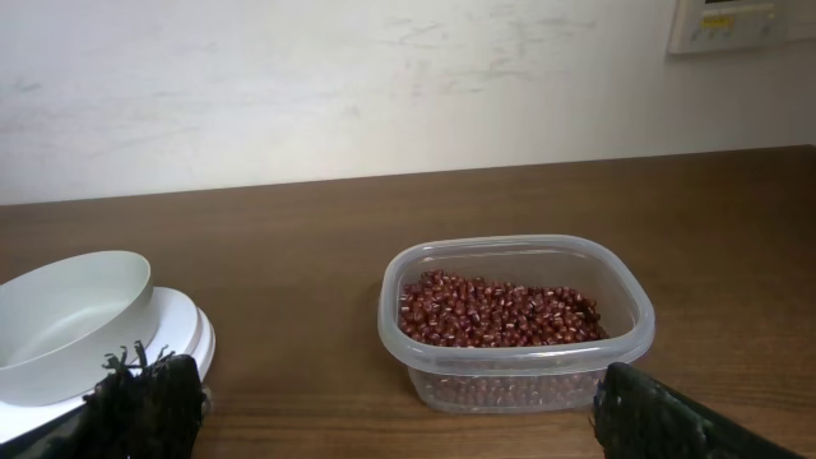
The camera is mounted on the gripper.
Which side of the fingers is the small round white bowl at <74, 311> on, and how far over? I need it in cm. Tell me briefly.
Just about 26.3 centimetres to the left.
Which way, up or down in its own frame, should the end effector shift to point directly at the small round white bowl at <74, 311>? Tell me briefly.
Go down.
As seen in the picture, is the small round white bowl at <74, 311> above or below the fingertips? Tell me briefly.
The small round white bowl at <74, 311> appears above the fingertips in the picture.
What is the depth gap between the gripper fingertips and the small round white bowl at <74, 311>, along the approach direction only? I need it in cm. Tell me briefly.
Looks like 19.5 centimetres.
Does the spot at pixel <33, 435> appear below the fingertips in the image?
Yes.
